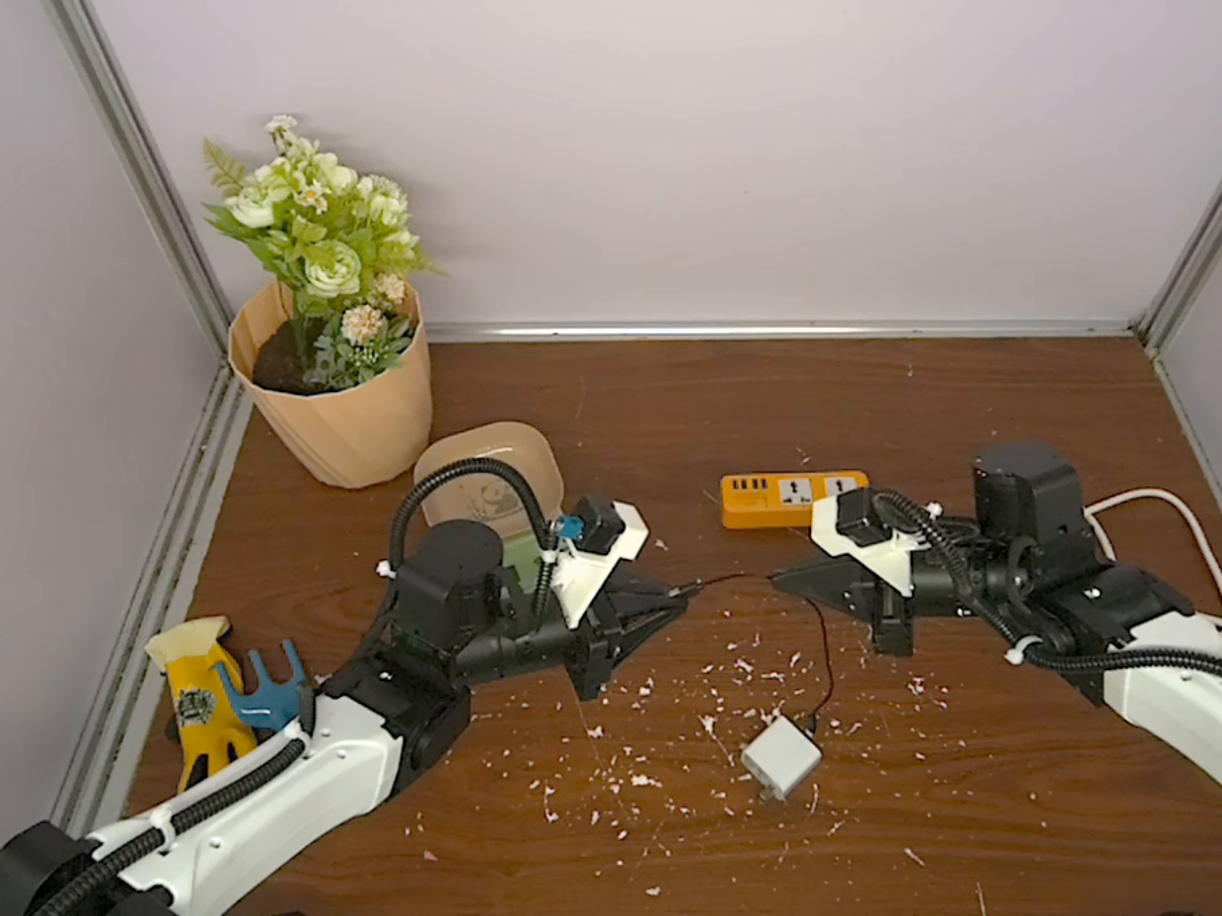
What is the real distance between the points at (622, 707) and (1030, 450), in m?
0.461
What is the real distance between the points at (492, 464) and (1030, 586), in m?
0.360
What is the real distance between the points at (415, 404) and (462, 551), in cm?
38.0
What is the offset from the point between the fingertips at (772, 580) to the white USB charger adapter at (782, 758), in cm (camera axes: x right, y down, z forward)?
2.4, 17.6, 11.3
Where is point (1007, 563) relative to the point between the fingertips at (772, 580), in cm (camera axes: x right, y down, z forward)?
13.6, -3.1, -12.0
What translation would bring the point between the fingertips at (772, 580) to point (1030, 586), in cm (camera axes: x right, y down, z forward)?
15.2, -1.6, -11.7
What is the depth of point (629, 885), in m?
0.823
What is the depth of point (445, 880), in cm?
83.1
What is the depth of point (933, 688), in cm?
92.9
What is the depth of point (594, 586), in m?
0.688
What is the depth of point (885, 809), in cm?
86.6
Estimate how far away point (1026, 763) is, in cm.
88.4
